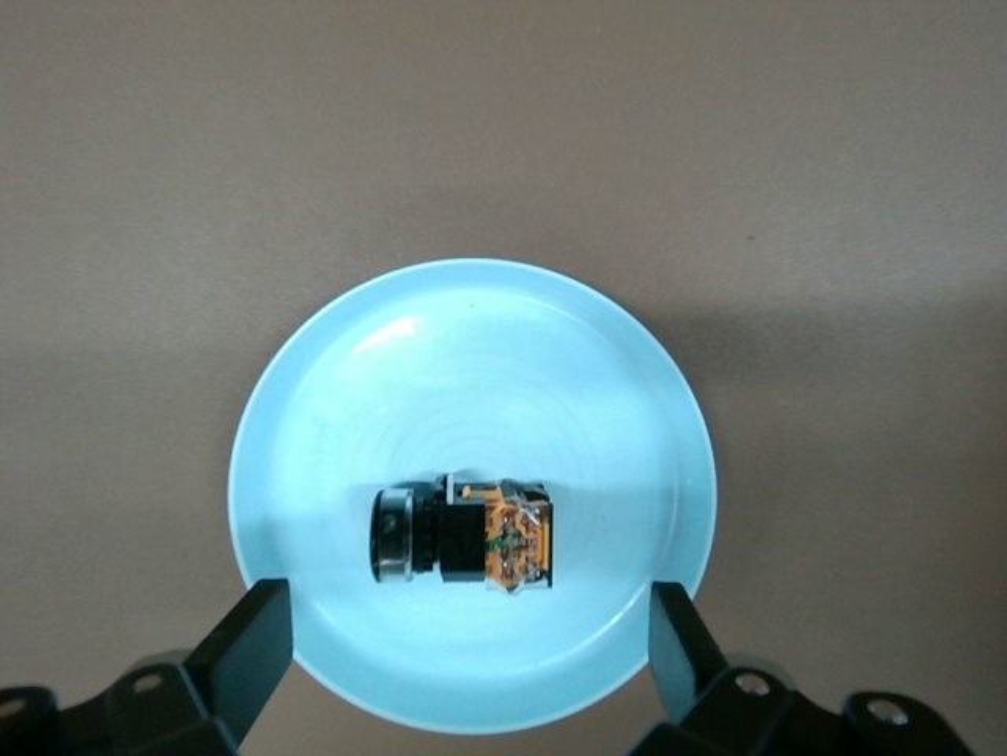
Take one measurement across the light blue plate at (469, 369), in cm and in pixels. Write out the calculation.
True size ≈ 18.7 cm
Edges: (344, 294), (605, 695)
Size in pixels = √((605 - 344)² + (695 - 294)²) = 478 px
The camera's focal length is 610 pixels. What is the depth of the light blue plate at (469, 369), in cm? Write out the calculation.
Distance from the camera = focal length · true size / size in pixels = 610 · 18.7 / 478 = 23.9 cm
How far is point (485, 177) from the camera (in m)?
0.239
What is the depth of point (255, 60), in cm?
23.2
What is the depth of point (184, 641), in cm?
25.6
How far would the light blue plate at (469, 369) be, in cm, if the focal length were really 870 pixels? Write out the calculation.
Distance from the camera = focal length · true size / size in pixels = 870 · 18.7 / 478 = 34.0 cm
